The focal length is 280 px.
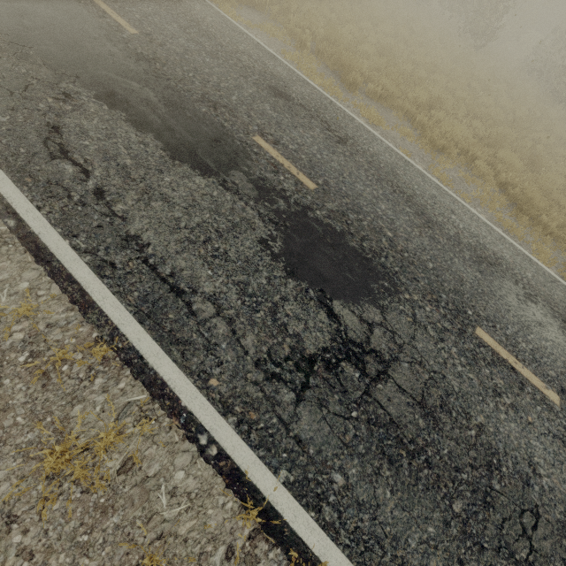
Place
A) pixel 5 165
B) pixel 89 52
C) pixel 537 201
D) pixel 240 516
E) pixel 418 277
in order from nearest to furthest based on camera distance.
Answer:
pixel 240 516
pixel 5 165
pixel 418 277
pixel 89 52
pixel 537 201

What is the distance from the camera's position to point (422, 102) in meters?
9.05

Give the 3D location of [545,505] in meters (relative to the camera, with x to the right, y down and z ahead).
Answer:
(3.04, 2.58, 3.28)

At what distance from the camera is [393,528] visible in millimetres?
2725

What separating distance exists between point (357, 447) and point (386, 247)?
3.11 meters

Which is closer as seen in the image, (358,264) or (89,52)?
(358,264)

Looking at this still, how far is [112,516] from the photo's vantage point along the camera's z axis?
2.29 m

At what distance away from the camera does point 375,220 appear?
5.08 m

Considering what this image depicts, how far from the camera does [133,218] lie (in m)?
3.56

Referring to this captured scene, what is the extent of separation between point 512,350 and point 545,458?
1.47 meters

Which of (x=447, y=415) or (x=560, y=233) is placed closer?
(x=447, y=415)

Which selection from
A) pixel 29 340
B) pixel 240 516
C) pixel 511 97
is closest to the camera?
pixel 240 516

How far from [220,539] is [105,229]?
3385 millimetres

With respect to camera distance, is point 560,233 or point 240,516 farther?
point 560,233

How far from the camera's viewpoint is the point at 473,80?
1320cm

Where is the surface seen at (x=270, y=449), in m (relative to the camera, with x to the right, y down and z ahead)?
(-0.12, 1.62, 2.75)

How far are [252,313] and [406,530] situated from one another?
8.68 ft

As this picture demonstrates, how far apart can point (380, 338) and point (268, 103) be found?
5.38m

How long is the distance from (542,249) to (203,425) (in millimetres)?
8706

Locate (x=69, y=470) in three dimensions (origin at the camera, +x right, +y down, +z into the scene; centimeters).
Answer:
(-178, 156, 236)

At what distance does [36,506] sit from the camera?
7.19ft

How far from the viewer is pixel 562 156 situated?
479 inches

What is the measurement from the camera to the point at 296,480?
8.82 ft
